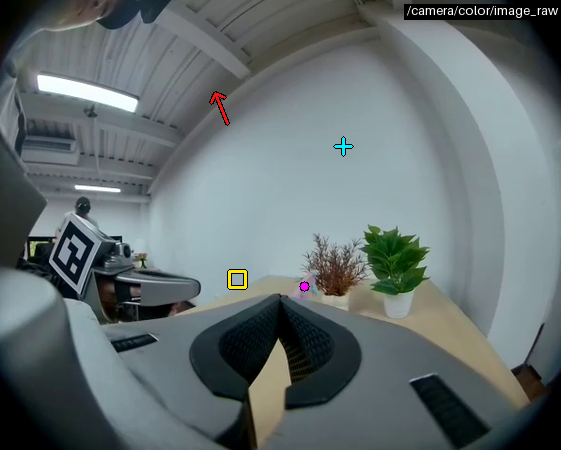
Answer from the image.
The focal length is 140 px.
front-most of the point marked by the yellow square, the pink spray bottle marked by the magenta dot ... The pink spray bottle marked by the magenta dot
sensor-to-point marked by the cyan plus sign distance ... 821 mm
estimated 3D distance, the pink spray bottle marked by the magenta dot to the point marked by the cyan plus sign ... 906 mm
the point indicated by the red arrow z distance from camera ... 1392 mm
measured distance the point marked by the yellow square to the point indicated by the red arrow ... 2341 mm
